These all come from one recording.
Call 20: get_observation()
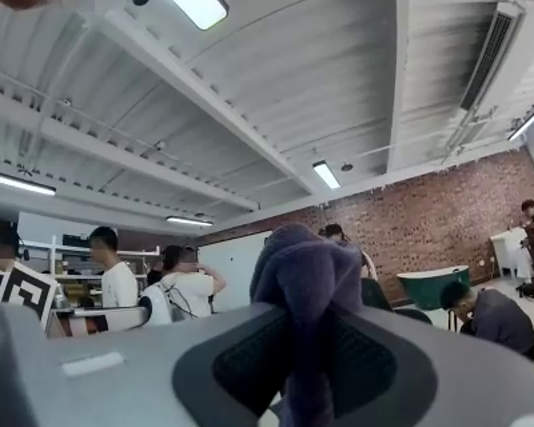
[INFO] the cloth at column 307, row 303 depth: 3.7 inches
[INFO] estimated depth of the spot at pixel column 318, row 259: 3.7 inches
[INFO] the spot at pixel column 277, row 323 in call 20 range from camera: 3.5 inches
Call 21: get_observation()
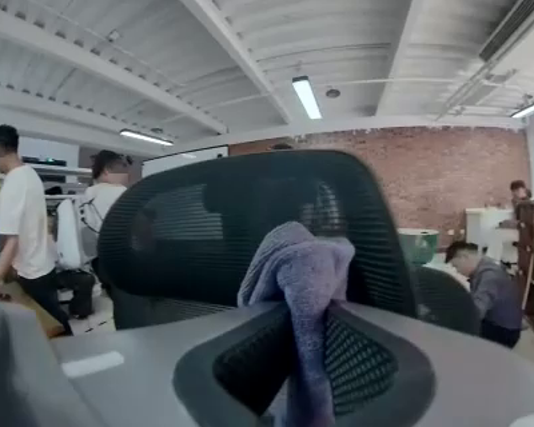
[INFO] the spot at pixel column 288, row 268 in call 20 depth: 3.8 inches
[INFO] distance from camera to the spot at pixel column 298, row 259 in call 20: 3.8 inches
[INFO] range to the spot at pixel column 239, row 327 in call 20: 3.0 inches
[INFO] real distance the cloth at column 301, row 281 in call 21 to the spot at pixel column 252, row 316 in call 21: 1.1 inches
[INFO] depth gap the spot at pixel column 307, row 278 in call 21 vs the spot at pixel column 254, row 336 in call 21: 0.9 inches
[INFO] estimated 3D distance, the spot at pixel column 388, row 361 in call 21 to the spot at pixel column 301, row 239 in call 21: 2.6 inches
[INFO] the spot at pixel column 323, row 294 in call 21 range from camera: 3.7 inches
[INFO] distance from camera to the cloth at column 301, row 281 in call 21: 3.8 inches
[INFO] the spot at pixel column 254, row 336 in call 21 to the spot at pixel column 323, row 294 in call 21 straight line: 1.6 inches
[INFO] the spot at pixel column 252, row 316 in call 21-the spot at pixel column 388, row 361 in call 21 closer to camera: The spot at pixel column 388, row 361 in call 21
